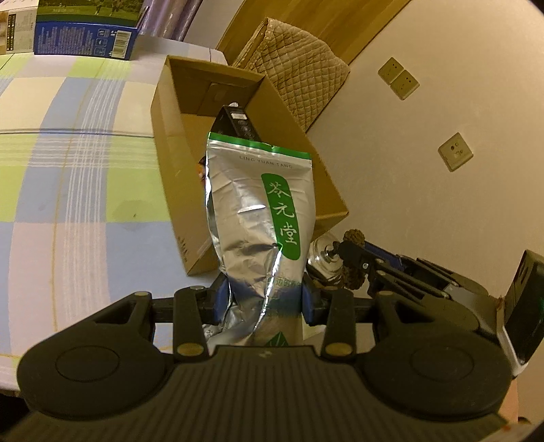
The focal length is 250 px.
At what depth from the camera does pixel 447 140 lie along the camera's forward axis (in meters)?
0.58

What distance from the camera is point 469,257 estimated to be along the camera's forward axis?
526 millimetres

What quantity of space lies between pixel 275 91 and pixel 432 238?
1.945ft

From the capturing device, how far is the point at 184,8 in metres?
1.06

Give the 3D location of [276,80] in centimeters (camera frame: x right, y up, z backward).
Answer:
(3.9, 47.6, -80.6)

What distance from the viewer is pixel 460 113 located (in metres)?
0.53

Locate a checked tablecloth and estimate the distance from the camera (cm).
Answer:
(67, 169), 29.6 cm

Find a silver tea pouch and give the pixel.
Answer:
[259,217]

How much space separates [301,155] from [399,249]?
0.69 m

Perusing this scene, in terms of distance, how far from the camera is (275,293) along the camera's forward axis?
0.12 meters

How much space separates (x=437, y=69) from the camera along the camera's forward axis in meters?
0.57

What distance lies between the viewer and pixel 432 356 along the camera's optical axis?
0.05 meters

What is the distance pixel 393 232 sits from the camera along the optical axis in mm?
745

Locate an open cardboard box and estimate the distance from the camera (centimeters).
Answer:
(176, 177), 30.8 centimeters

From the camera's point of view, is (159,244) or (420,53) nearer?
(159,244)

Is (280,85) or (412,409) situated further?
(280,85)

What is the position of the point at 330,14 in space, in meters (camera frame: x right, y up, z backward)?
(0.224, 0.693, -0.647)

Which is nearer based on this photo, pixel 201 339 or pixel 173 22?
pixel 201 339

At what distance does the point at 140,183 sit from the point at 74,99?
247 millimetres

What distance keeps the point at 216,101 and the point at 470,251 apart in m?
0.75
